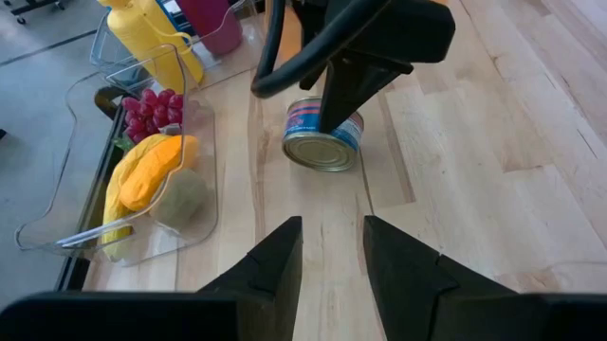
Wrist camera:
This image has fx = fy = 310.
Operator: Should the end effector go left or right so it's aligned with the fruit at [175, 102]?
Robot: left
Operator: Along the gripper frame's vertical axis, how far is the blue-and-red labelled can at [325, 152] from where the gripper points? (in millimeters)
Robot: down by 30 millimeters
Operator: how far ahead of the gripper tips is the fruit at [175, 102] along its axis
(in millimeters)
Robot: 343 millimeters
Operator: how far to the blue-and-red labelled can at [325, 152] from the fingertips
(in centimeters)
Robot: 20.6 centimeters
